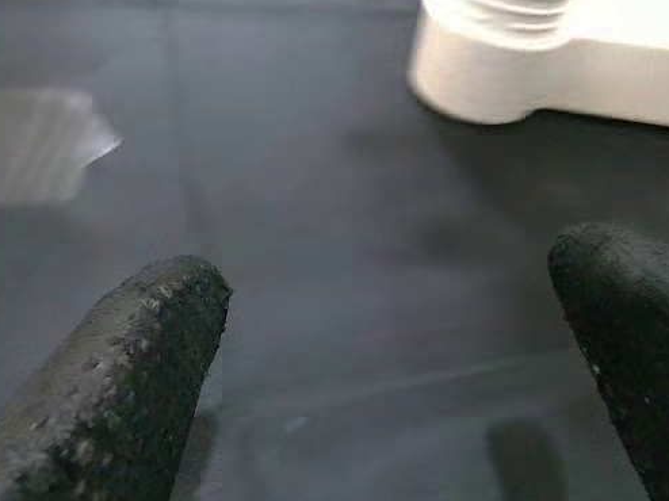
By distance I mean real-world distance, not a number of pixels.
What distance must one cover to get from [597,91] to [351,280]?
0.128 meters

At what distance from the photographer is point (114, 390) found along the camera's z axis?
0.064m

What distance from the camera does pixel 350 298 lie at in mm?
138

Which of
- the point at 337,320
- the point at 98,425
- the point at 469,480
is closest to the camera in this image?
the point at 98,425

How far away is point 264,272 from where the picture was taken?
14.0 cm

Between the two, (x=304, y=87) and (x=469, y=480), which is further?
(x=304, y=87)

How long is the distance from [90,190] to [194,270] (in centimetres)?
7.7

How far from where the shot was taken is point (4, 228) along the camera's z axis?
0.139m

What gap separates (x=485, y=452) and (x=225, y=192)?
0.311ft

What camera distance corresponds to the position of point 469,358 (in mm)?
131

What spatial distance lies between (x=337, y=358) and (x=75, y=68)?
136 mm

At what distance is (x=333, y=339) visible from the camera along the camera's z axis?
0.130m

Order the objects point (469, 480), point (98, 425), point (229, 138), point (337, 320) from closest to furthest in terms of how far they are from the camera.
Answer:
point (98, 425)
point (469, 480)
point (337, 320)
point (229, 138)

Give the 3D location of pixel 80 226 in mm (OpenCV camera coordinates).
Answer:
(-64, -6, 142)

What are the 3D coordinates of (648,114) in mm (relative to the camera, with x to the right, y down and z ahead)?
(122, -53, 205)

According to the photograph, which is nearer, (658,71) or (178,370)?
(178,370)

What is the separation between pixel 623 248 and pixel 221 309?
68 millimetres

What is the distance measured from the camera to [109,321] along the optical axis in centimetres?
7.1

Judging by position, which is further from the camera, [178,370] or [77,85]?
[77,85]

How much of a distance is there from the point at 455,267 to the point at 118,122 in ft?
0.363

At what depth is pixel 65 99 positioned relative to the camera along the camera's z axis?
0.174 meters

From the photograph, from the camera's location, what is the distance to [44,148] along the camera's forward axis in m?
0.158

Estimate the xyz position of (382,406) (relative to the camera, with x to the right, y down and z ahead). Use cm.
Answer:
(1.1, 3.4, 12.1)
